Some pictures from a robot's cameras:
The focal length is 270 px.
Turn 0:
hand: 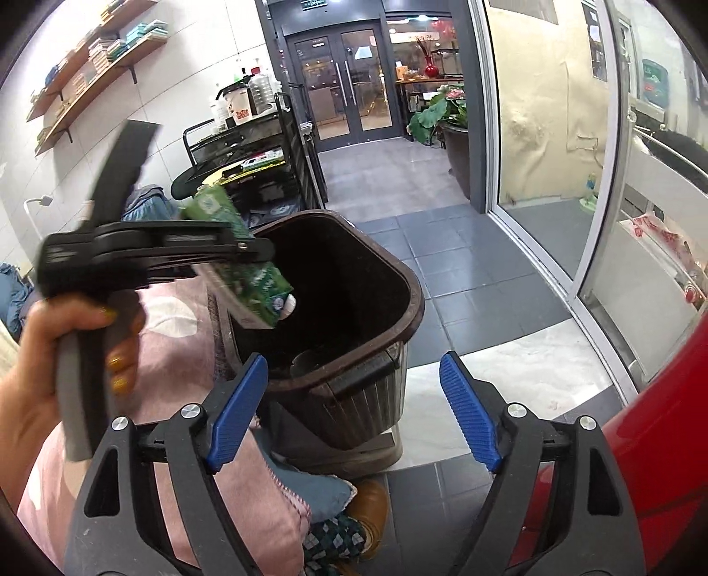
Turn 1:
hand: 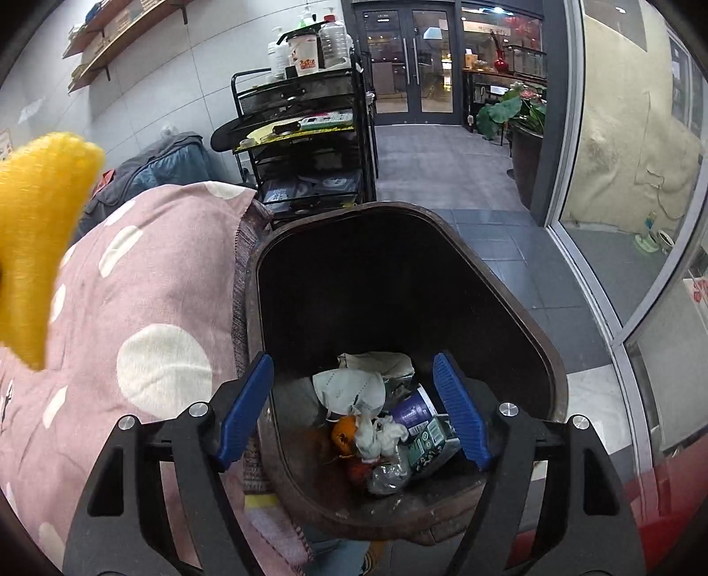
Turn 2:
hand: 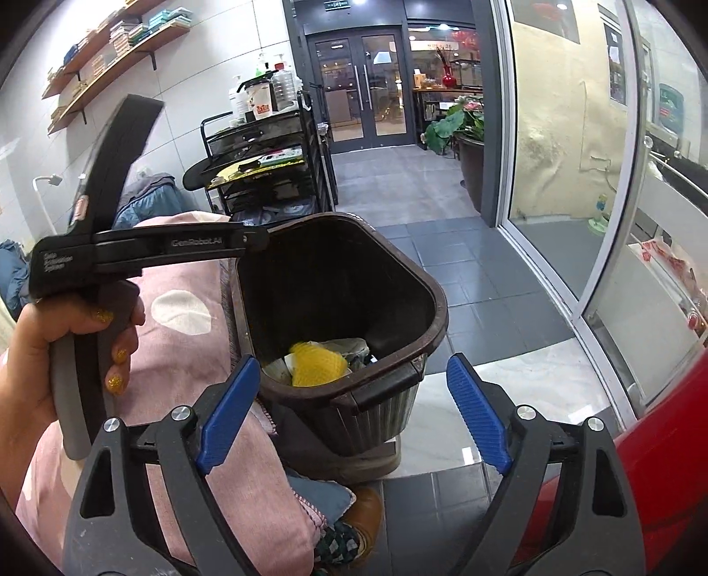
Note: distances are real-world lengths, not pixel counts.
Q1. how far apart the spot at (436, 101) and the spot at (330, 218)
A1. About 400.6 centimeters, straight-line.

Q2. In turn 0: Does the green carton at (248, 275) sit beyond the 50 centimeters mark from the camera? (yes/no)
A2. no

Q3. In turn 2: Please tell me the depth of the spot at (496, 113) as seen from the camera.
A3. 105.8 centimeters or so.

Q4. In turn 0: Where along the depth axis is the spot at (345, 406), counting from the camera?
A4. About 28.7 centimeters.

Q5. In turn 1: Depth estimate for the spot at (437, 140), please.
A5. 290.4 centimeters, roughly.

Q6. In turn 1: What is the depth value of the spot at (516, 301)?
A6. Around 19.4 centimeters.

